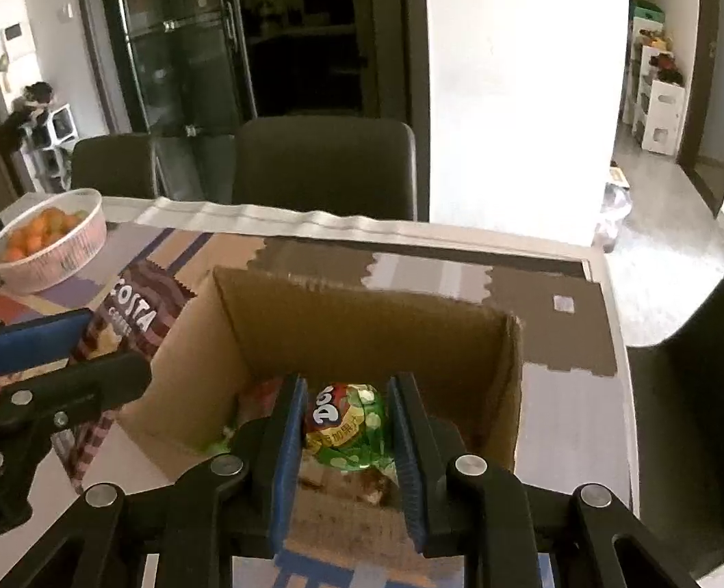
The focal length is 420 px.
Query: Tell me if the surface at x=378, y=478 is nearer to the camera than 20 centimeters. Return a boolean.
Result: false
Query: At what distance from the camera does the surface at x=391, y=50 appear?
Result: 125.2 centimeters or so.
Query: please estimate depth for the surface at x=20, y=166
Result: The camera is 167.3 centimeters from the surface at x=20, y=166.
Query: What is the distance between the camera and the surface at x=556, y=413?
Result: 36.0 centimeters or so.
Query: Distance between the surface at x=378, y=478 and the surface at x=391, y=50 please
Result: Straight line: 135.2 centimeters.
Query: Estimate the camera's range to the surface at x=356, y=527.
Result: Somewhere near 19.6 centimeters.
